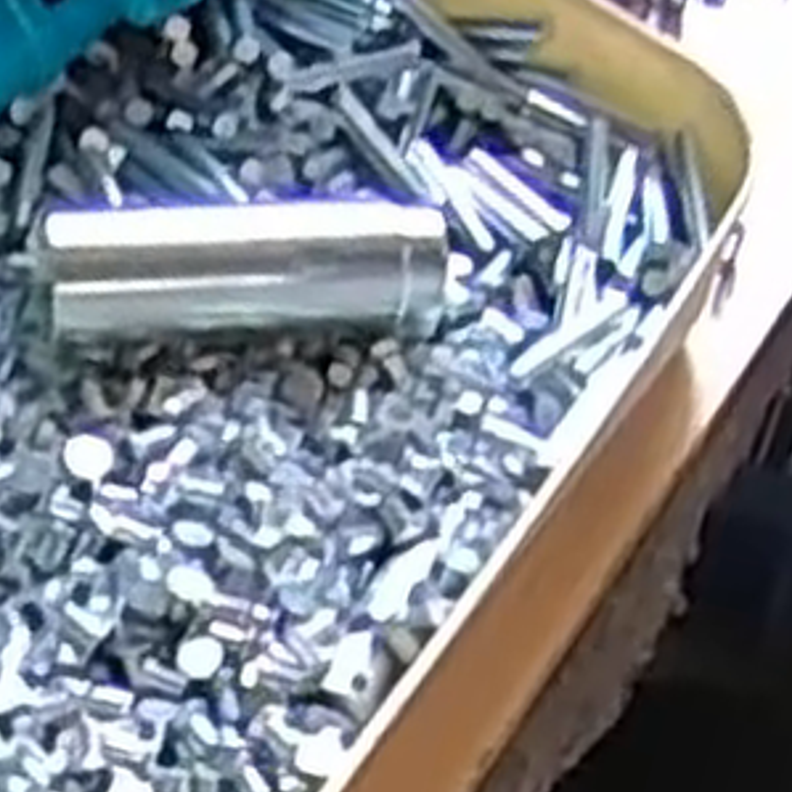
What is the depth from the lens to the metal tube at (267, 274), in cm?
34.8
